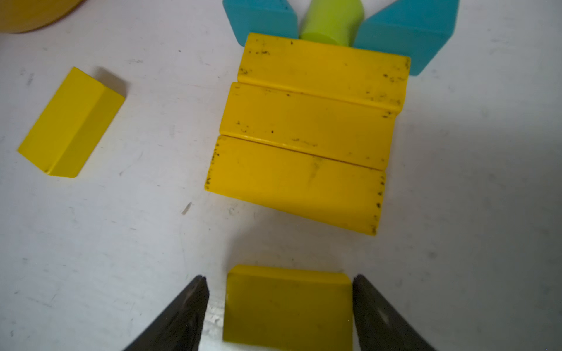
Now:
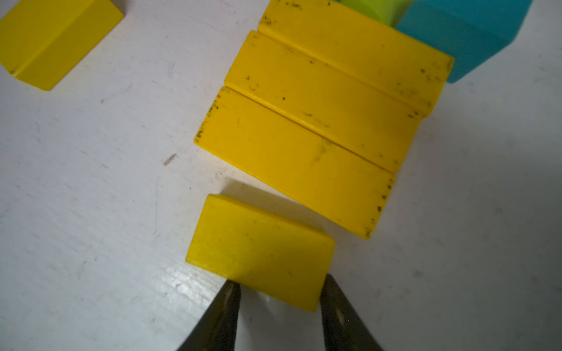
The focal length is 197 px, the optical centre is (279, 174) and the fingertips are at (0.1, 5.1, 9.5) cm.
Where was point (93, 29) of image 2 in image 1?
[103, 117]
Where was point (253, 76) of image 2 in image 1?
[242, 120]
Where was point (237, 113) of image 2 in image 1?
[236, 154]
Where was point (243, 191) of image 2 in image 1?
[256, 219]
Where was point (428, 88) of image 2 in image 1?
[394, 89]
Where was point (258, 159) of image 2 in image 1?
[262, 189]
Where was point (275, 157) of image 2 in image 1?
[277, 183]
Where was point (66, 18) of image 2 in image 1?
[82, 114]
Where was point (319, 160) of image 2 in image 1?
[315, 176]
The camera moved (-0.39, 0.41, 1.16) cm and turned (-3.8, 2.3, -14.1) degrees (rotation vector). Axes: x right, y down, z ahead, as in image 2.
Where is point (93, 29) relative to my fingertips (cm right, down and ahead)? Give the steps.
Match in image 1: (103, 117)
Lens distortion: small, but non-square pixels can throw off triangulation
Depth by eye ≈ 10.8 cm
Right of the camera ≈ -10.2 cm
Down from the camera ≈ -7.4 cm
Offset = (right, down, depth) - fingertips = (-10.2, -7.4, 10.8) - (0.1, 5.1, 9.5) = (-10.3, -12.5, 1.3) cm
If I closed now, would that point be between the fingertips? no
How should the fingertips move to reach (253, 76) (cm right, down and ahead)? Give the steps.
Match in image 1: (242, 120)
Lens distortion: small, but non-square pixels can throw off triangulation
Depth by eye ≈ 9.4 cm
Right of the camera ≈ -1.2 cm
Down from the camera ≈ -4.3 cm
Offset = (right, down, depth) - fingertips = (-1.2, -4.3, 9.4) - (0.1, 5.1, 9.5) = (-1.3, -9.4, -0.1) cm
If I closed now, would that point be between the fingertips? no
